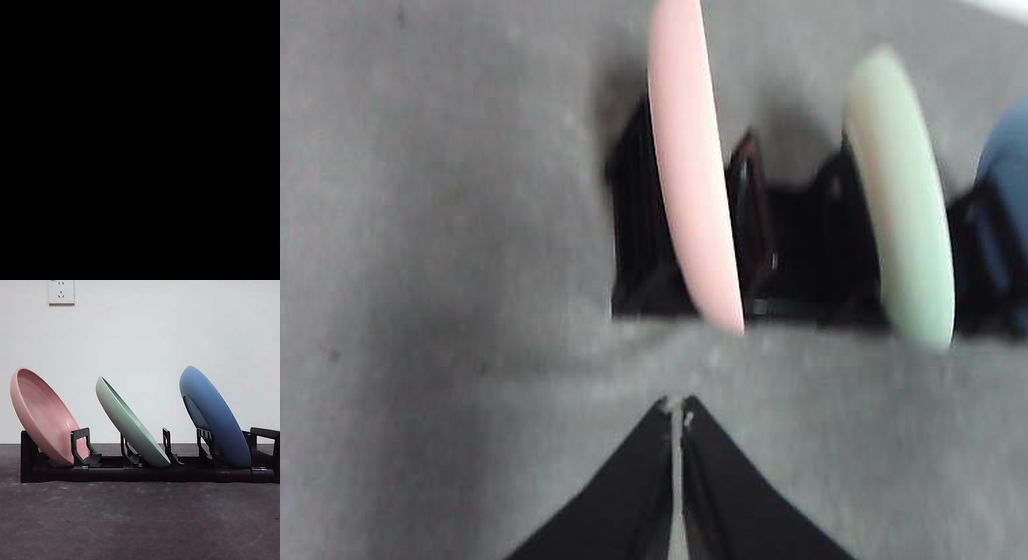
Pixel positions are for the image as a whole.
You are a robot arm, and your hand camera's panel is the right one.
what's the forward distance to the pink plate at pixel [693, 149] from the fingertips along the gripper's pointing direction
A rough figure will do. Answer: Close to 7 in.
